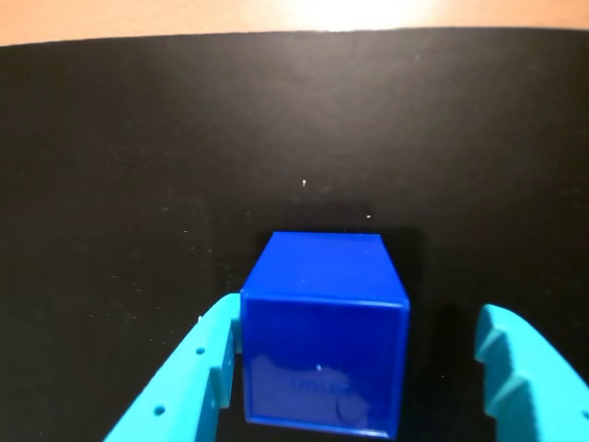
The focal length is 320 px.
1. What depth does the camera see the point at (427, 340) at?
Looks like 159 mm.
